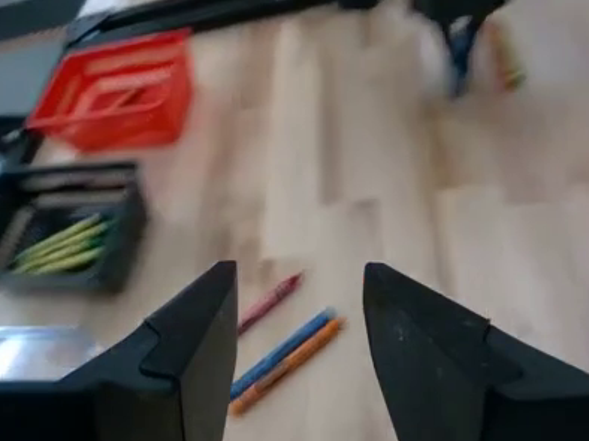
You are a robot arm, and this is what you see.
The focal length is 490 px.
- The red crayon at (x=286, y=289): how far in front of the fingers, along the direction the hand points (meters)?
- 0.201 m.
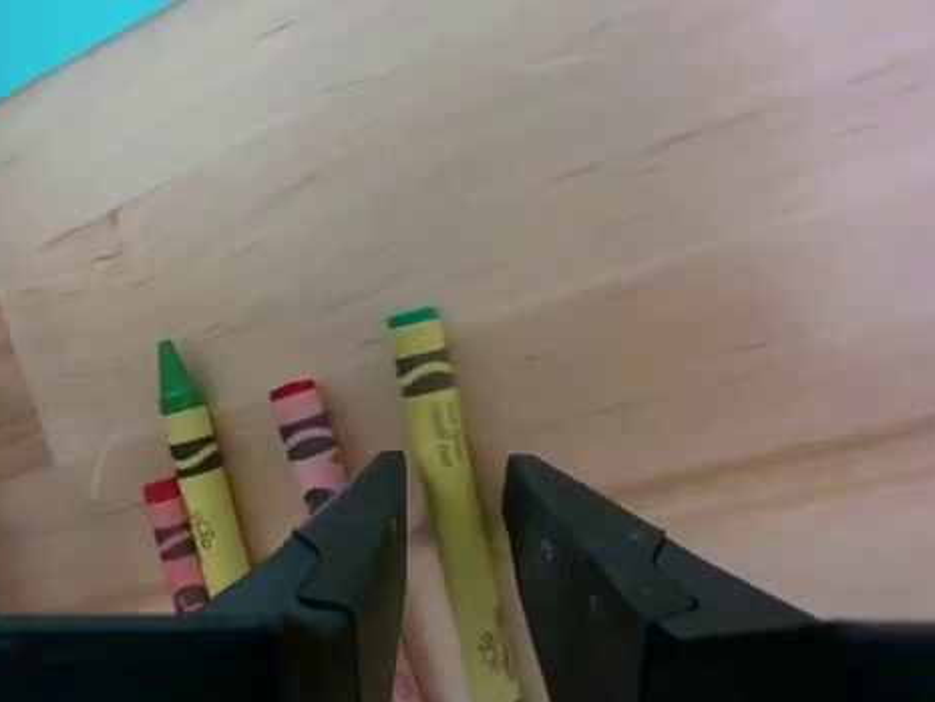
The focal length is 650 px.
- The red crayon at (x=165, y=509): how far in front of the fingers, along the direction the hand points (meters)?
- 0.011 m.
